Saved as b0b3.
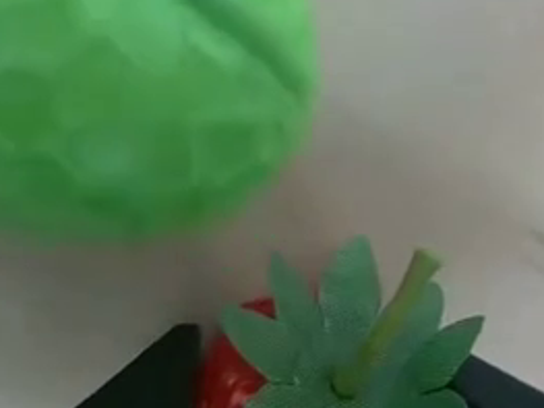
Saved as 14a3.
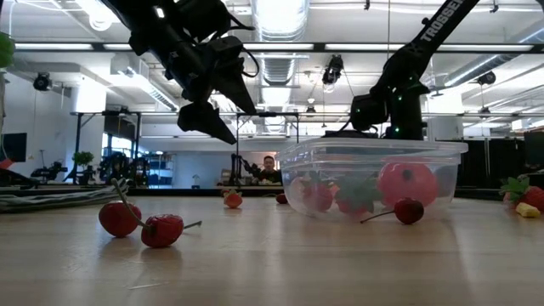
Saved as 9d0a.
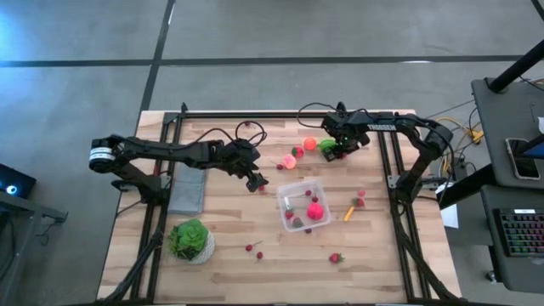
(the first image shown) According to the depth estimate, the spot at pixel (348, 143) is 4.2 inches from the camera.
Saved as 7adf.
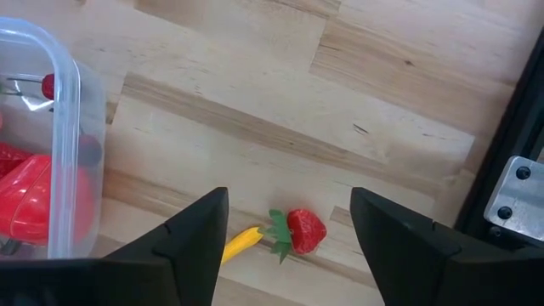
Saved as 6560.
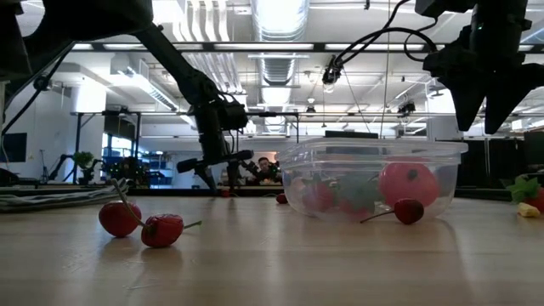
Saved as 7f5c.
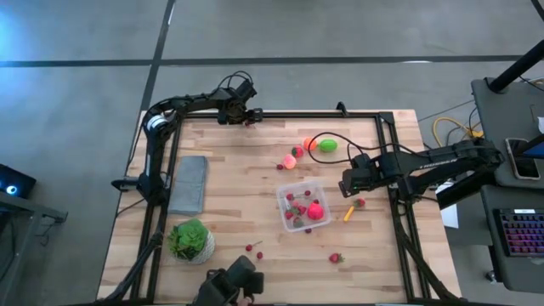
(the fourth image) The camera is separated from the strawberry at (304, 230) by 7.7 inches.
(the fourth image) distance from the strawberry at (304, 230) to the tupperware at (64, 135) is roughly 6.1 inches
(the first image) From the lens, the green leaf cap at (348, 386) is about 3.5 inches away.
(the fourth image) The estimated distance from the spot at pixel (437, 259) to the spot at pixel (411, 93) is 7.0 inches.
